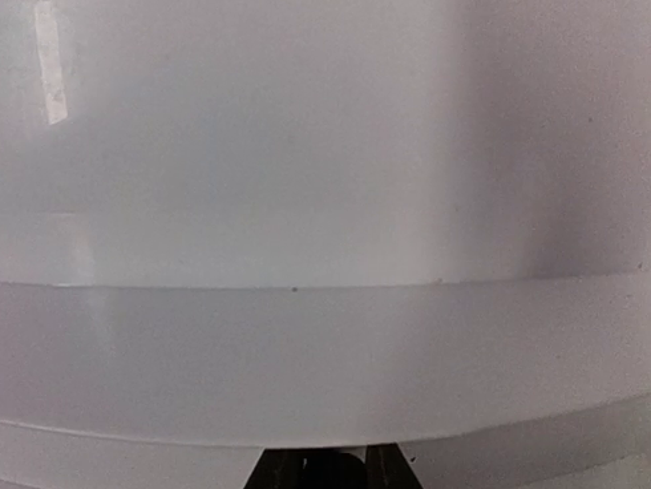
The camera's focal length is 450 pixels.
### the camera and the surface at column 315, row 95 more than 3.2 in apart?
No.

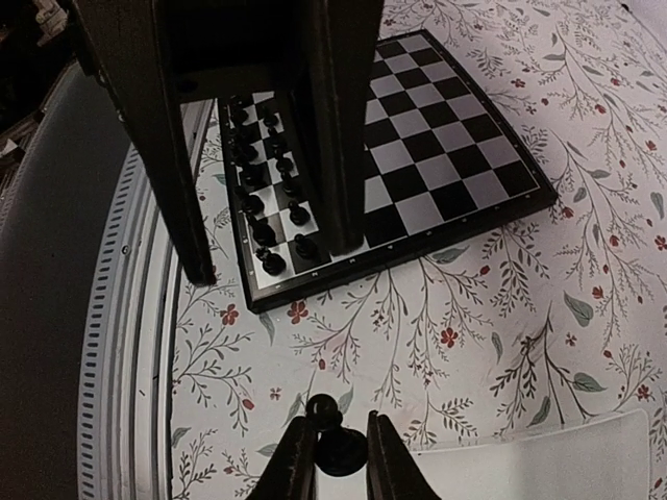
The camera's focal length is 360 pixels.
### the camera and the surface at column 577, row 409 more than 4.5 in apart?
Yes.

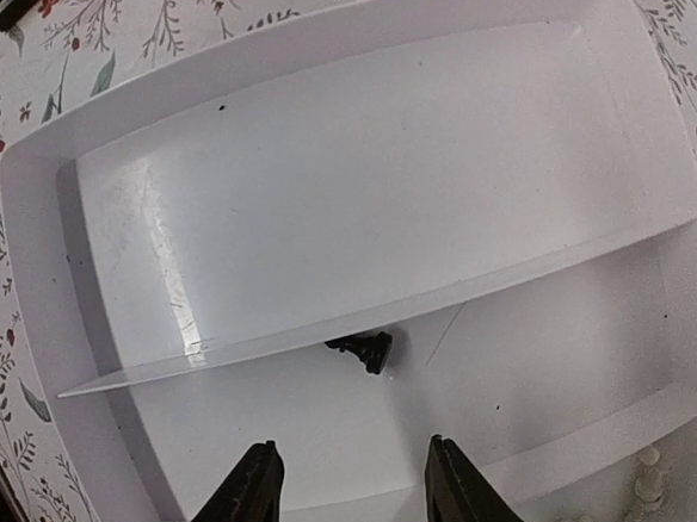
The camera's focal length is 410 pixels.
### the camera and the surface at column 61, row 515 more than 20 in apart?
No.

